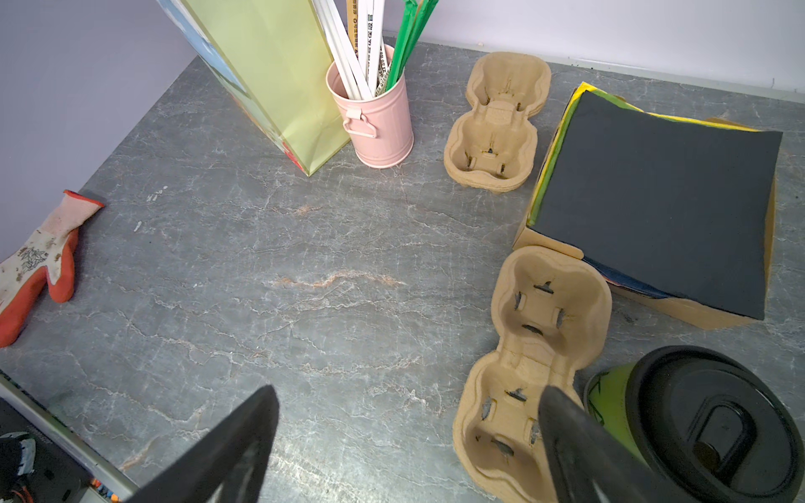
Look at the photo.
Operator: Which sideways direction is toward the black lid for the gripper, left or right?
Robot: Right
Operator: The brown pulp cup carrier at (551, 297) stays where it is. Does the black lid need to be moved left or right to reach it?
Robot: Left
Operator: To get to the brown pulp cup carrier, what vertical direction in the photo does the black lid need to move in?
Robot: Up
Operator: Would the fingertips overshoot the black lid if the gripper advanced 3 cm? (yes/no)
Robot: No
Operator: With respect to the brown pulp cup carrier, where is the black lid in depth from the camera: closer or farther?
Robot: Closer
